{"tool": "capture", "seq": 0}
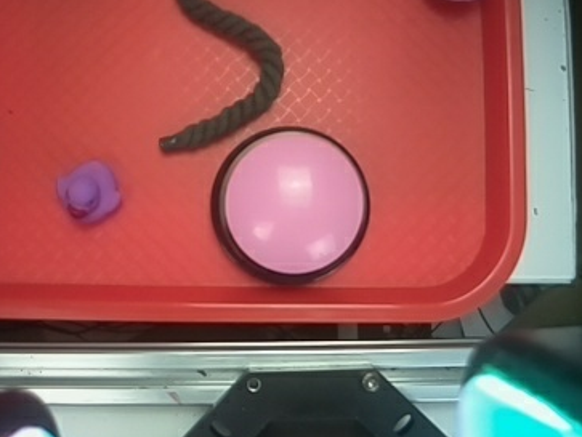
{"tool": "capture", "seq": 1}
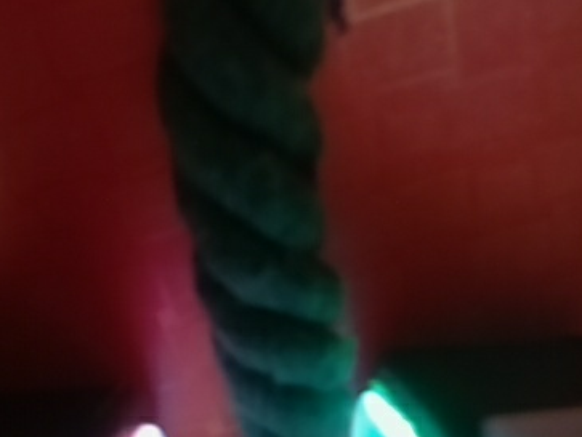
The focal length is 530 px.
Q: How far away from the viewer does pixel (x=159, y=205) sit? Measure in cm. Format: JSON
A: {"answer_cm": 5.7}
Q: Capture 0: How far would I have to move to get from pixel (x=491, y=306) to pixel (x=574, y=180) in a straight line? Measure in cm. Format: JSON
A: {"answer_cm": 9.1}
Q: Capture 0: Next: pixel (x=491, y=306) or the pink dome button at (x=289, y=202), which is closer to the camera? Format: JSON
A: {"answer": "pink dome button at (x=289, y=202)"}
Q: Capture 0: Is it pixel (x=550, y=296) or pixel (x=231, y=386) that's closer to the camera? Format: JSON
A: {"answer": "pixel (x=231, y=386)"}
